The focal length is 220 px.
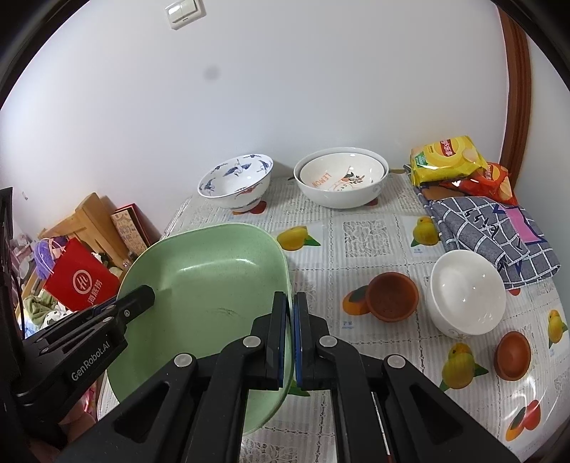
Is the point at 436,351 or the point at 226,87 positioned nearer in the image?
the point at 436,351

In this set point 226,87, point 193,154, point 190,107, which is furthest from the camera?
point 193,154

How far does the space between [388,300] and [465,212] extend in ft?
0.753

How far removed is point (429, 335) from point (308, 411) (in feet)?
0.601

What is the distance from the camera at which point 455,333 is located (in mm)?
180

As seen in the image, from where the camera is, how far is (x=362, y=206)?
0.425 meters

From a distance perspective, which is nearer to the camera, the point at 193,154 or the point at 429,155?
the point at 429,155

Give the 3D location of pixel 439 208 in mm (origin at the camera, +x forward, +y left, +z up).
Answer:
(316, -260, 60)

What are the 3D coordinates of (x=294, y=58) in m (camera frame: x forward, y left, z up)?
(0.352, -0.011, 0.400)

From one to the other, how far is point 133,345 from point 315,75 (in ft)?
1.784

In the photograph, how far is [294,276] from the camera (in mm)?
346

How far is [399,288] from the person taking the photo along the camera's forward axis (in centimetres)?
26.6

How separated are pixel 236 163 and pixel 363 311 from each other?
18.08 inches

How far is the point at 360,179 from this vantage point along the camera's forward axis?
0.467 metres

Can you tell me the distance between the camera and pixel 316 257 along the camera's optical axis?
0.362 meters

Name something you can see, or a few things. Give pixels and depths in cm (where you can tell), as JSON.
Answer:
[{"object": "white bowl", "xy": [467, 292], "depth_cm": 24.0}, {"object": "checked cloth", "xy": [492, 235]}, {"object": "green plate", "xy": [214, 285], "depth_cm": 16.3}]

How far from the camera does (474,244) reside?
23.3 centimetres

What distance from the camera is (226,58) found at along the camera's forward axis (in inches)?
13.98
